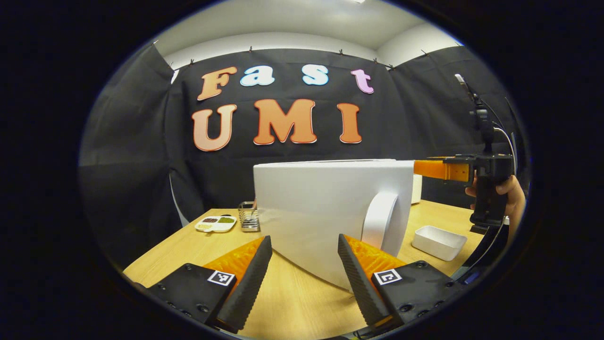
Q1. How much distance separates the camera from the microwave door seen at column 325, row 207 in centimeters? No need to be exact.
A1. Seen from the camera, the microwave door seen at column 325, row 207 lies at a depth of 20 cm.

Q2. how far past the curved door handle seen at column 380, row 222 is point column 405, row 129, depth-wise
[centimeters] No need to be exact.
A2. The depth offset of point column 405, row 129 relative to the curved door handle seen at column 380, row 222 is 73 cm.

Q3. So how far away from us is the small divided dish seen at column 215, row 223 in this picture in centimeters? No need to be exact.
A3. The small divided dish seen at column 215, row 223 is at a depth of 50 cm.

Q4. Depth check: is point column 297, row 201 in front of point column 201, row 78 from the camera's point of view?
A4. yes

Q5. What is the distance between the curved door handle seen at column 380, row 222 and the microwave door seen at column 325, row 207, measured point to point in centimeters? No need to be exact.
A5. The actual distance between the curved door handle seen at column 380, row 222 and the microwave door seen at column 325, row 207 is close to 9 cm.

